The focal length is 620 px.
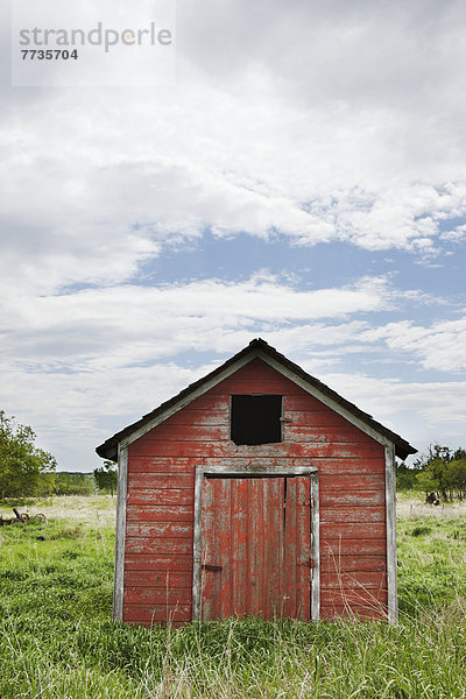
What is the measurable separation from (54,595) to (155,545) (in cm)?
352

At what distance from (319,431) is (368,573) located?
7.77 ft

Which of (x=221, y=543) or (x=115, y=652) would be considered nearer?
(x=115, y=652)

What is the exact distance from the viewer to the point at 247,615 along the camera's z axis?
9609 millimetres

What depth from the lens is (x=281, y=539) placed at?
982 centimetres

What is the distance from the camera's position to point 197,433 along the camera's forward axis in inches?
395

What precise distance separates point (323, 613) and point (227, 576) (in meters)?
1.62

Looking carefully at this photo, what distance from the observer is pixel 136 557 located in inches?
386

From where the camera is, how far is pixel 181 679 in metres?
5.52

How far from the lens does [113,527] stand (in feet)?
86.9

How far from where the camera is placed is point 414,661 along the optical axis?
18.7 ft

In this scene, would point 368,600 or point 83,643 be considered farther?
point 368,600

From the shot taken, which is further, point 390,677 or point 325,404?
point 325,404

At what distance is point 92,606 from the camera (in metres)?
11.3

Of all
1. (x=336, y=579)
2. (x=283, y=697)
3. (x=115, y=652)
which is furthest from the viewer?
(x=336, y=579)

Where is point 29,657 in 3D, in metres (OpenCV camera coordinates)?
(-2.34, 3.55, 7.09)

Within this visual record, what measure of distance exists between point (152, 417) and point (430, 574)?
835 cm

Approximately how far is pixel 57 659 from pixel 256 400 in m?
6.49

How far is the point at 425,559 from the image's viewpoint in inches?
639

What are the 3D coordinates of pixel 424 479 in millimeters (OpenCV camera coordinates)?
(15501, 10507, 49844)

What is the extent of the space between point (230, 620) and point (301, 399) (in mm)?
3593

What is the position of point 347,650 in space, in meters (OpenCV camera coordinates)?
(1.15, 3.01, 6.16)

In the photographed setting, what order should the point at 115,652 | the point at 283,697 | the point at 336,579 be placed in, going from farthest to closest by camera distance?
the point at 336,579
the point at 115,652
the point at 283,697
